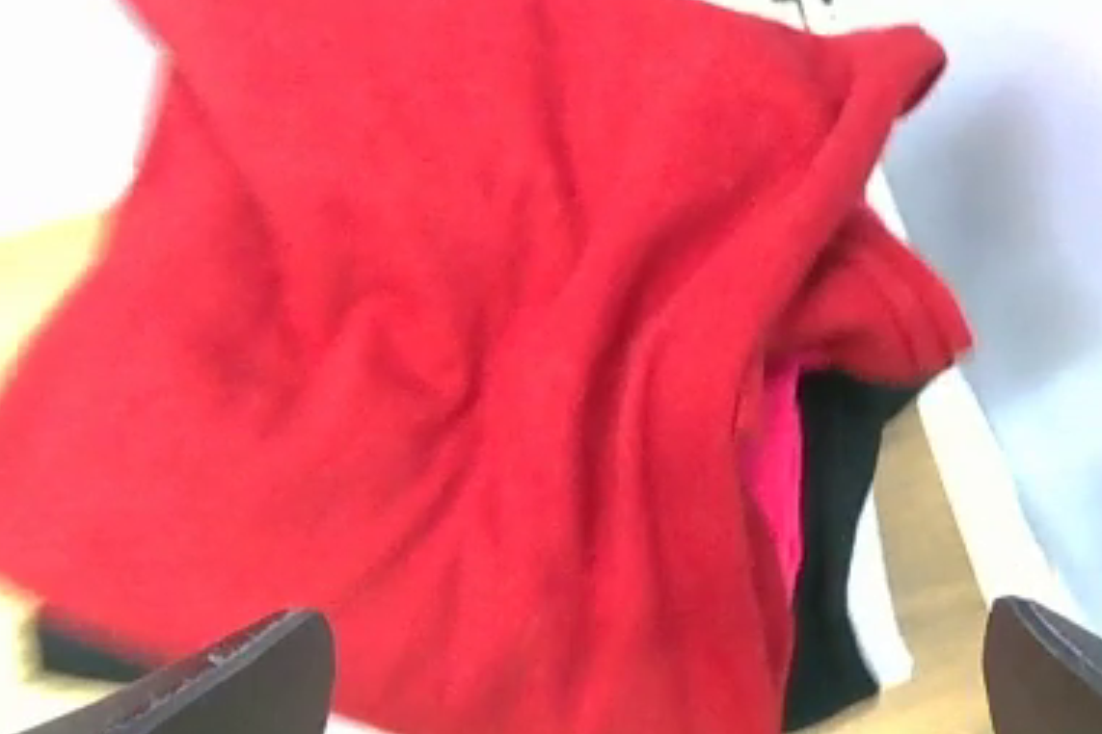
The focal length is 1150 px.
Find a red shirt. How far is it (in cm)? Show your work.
Pixel: (458, 330)
Opposite edges: (90, 267), (880, 431)
Size in pixels = √((880 − 90)² + (431 − 267)²) = 807 px
Physical size ≈ 22.2 cm
Distance from the camera = focal length × physical size / size in pixels = 1150 × 22.2 / 807 = 31.6 cm
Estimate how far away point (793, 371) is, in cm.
29.4
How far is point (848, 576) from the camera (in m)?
0.330
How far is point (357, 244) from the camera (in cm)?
29.8
